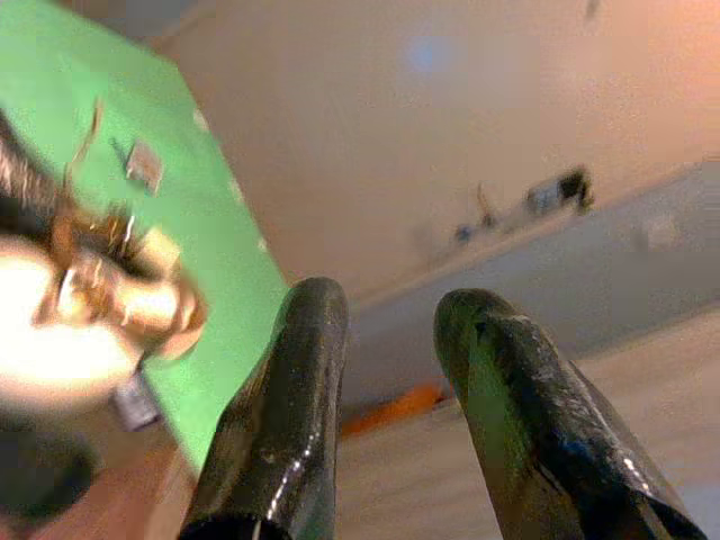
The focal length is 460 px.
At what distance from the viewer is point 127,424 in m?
0.498

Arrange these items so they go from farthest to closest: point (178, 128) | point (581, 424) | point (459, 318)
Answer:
point (178, 128) → point (459, 318) → point (581, 424)

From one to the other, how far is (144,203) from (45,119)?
142 mm

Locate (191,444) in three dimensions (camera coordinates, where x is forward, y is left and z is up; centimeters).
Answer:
(50.3, 18.4, -19.9)

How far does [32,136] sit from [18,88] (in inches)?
2.48

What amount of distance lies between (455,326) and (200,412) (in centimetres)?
51.7

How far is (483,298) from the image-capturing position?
9.2 cm

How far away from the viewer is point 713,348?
0.896 metres

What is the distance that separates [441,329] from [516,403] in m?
0.035

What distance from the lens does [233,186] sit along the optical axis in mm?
917

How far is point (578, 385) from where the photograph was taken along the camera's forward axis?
0.064 metres

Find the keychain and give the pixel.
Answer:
(102, 305)

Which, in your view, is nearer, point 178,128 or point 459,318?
point 459,318

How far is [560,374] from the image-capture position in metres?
0.066

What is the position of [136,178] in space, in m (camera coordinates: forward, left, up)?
(0.607, 0.297, 0.118)

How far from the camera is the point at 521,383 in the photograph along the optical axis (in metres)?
0.067

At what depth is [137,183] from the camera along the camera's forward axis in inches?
23.96

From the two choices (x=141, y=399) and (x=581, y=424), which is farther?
(x=141, y=399)
